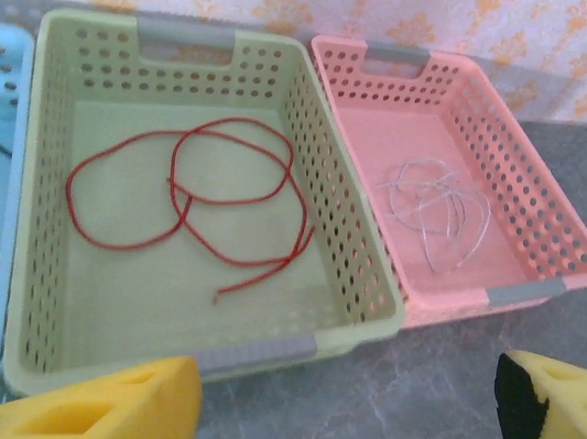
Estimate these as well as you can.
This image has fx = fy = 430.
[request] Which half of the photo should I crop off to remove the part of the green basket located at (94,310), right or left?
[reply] left
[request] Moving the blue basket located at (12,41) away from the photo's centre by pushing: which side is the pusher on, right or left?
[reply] right
